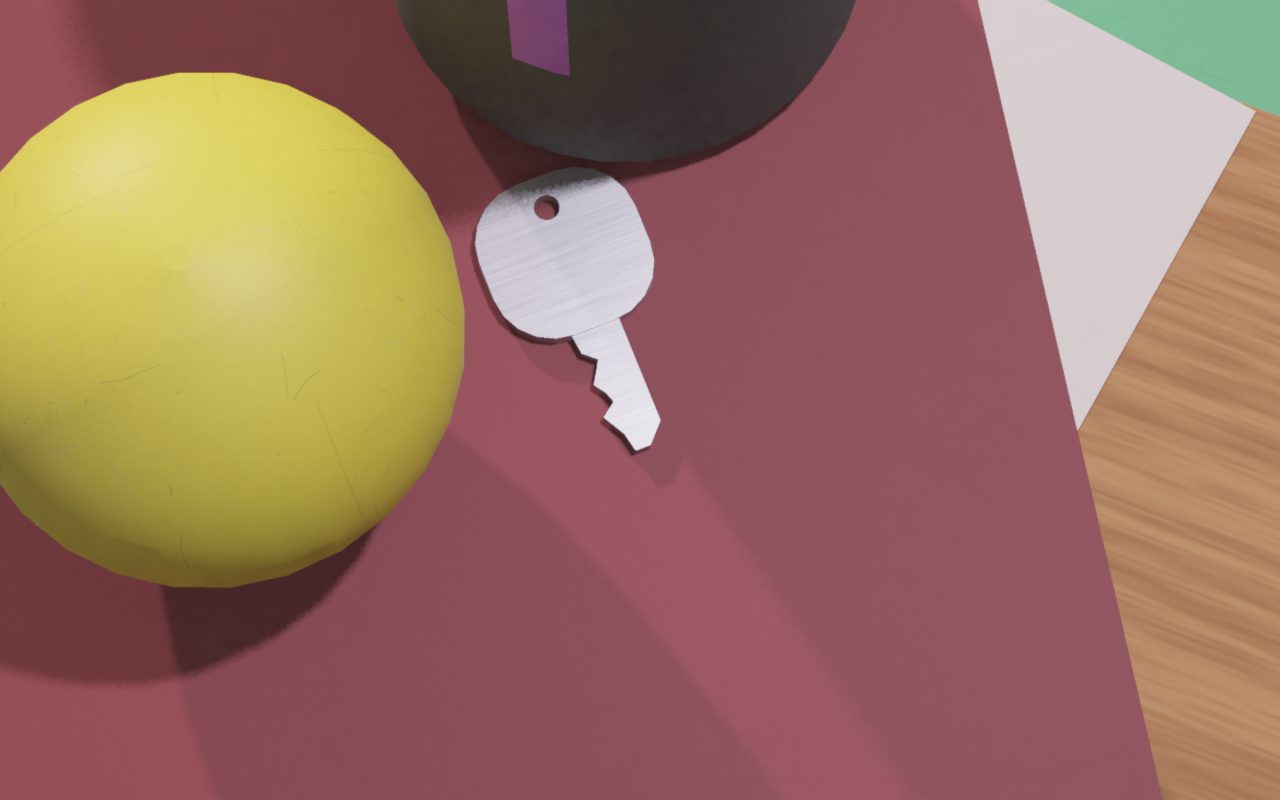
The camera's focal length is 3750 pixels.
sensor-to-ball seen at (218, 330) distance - 50cm
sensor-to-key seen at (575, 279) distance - 57cm
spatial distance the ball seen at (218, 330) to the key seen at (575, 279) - 9cm
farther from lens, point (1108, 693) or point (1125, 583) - point (1125, 583)
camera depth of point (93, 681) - 56cm
